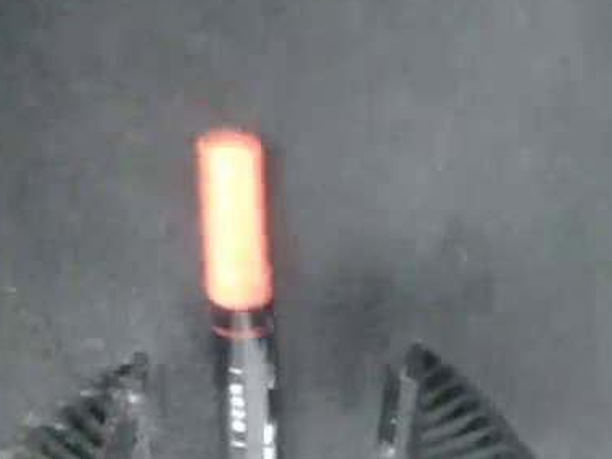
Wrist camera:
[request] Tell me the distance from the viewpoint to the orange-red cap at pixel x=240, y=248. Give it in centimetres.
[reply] 11.8 centimetres
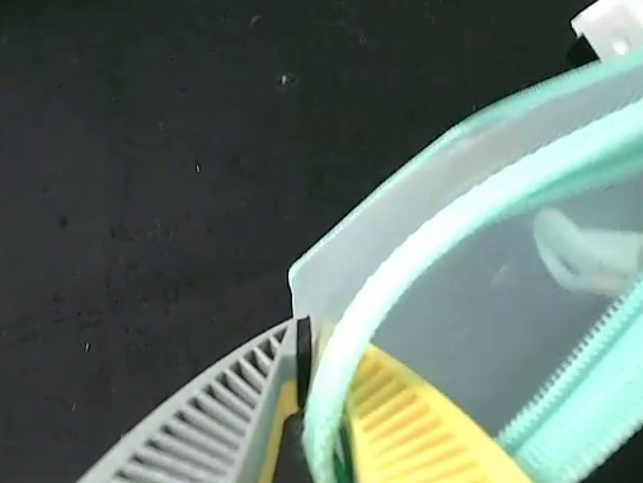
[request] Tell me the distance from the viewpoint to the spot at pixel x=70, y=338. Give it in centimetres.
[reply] 27.7 centimetres
